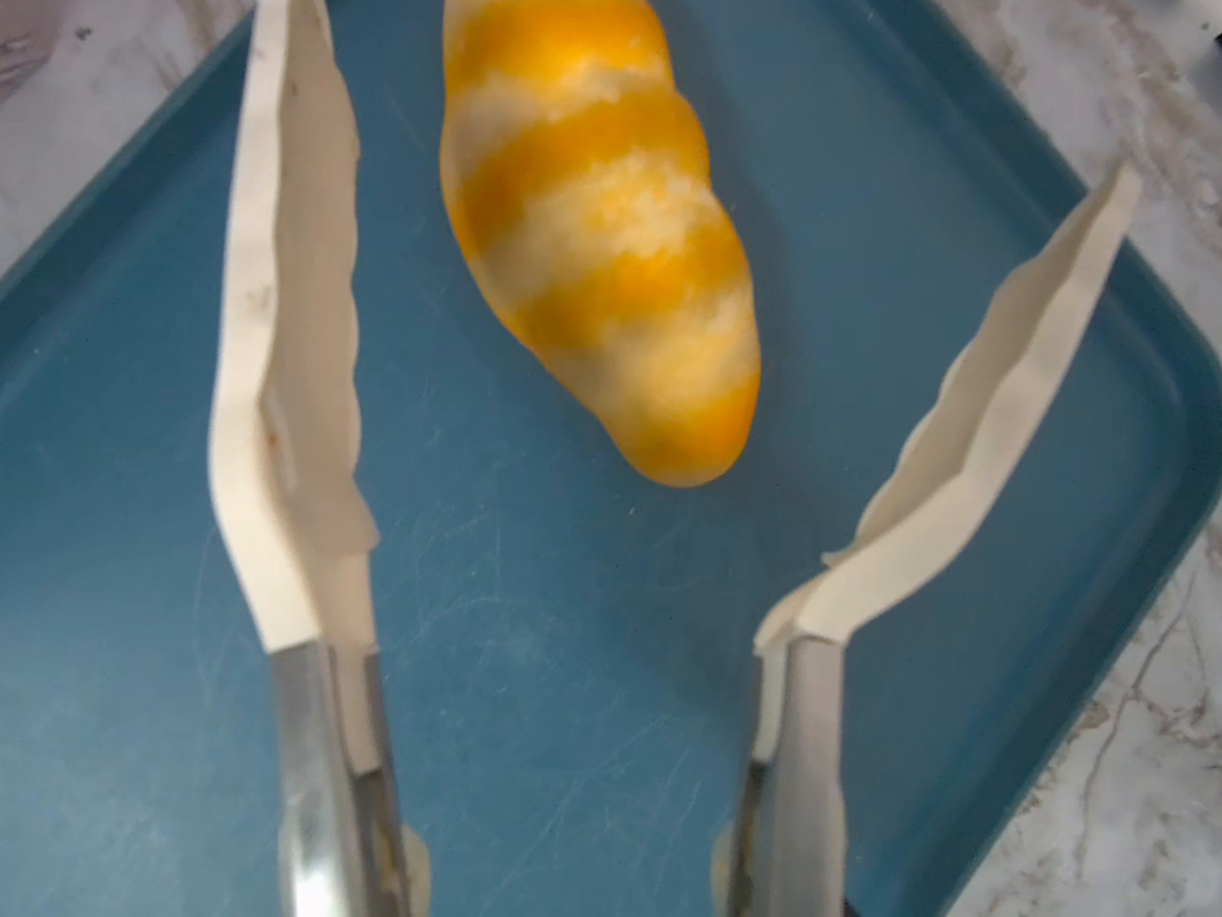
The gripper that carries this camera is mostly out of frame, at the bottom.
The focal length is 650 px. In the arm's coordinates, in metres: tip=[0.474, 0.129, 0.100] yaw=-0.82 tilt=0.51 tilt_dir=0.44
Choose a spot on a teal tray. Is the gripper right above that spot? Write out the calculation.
Teal tray: at (68, 646)
Spot straight below the gripper: (525, 732)
Offset right in the image ≈ -0.105 m
Offset up in the image ≈ 0.024 m
Image right, in the arm's axes = (cos(yaw), sin(yaw)) = (cos(-0.82), sin(-0.82)) = (0.682, -0.731)
Image up, in the arm's axes = (-sin(yaw), cos(yaw)) = (0.731, 0.682)
Move = offset right × image right + offset up × image up = -0.105 × (0.682, -0.731) + 0.024 × (0.731, 0.682) = (-0.054, 0.093) m
New position = tip + move = (0.474, 0.129) + (-0.054, 0.093) = (0.420, 0.222) m
Distance to move = √((-0.054)² + 0.093²) = 0.108 m
Lined up (within 0.02 m)? 0.108 ≥ 0.02, so no
